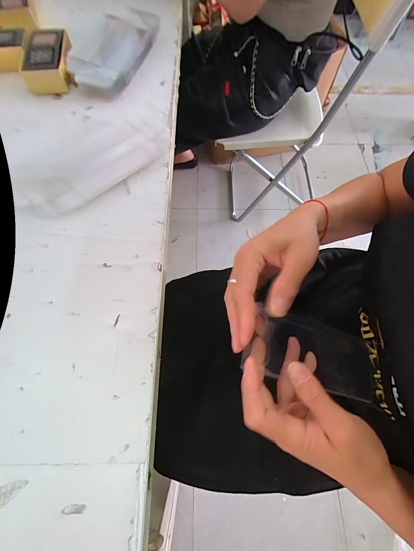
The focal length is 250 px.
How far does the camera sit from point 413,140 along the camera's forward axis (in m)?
1.46

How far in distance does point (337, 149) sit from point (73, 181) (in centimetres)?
155.8

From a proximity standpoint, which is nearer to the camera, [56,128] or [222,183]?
[56,128]

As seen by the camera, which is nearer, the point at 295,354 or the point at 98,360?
the point at 98,360

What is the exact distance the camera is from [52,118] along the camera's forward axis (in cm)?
35.2

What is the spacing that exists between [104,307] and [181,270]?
2.783 ft

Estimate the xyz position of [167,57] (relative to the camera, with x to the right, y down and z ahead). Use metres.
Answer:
(-0.065, -0.364, 0.409)

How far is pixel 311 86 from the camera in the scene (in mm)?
720

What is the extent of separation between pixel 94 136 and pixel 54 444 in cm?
35.8

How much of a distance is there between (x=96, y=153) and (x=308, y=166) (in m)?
1.21

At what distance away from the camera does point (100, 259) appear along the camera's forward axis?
265 millimetres

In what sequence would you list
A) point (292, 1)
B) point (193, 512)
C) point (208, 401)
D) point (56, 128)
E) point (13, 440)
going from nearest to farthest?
point (13, 440) < point (56, 128) < point (208, 401) < point (292, 1) < point (193, 512)

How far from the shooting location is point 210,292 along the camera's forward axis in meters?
0.51

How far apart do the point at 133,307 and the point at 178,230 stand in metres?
0.94

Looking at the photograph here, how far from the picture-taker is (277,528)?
75.3 cm

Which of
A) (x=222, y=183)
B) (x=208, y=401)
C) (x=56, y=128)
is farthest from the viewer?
(x=222, y=183)

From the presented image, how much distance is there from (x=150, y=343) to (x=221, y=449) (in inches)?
11.23

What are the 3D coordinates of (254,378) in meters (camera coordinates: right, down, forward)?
(0.038, 0.083, 0.197)

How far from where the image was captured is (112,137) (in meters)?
0.33

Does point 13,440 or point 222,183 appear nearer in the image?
point 13,440

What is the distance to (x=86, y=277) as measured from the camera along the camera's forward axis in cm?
25.7

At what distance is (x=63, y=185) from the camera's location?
295 millimetres

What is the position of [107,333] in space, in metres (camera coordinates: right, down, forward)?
(-0.095, 0.055, 0.235)
